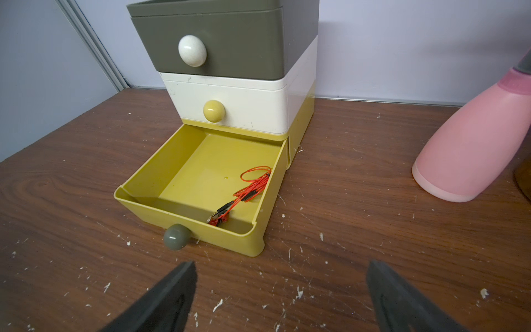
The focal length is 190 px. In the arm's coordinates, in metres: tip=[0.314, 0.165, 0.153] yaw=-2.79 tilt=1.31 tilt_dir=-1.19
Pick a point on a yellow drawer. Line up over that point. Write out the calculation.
Yellow drawer: at (230, 238)
Spot straight below the gripper: (290, 330)
Error right in the picture ~ -0.060 m
Error up in the picture ~ 0.068 m
Picture right, in the arm's axes = (cos(yaw), sin(yaw)) = (cos(-2.79), sin(-2.79)) = (-0.939, -0.344)
Picture up, in the arm's axes = (-sin(yaw), cos(yaw)) = (0.344, -0.939)
Move = error right * picture right + error up * picture up = -0.060 * (-0.939, -0.344) + 0.068 * (0.344, -0.939) = (0.080, -0.043) m
Target = tip + move = (0.314, 0.165) + (0.080, -0.043) = (0.394, 0.122) m
Length of the move = sqrt(0.080**2 + (-0.043)**2) = 0.091 m
Lined up already (within 0.02 m)? 0.091 >= 0.02, so no
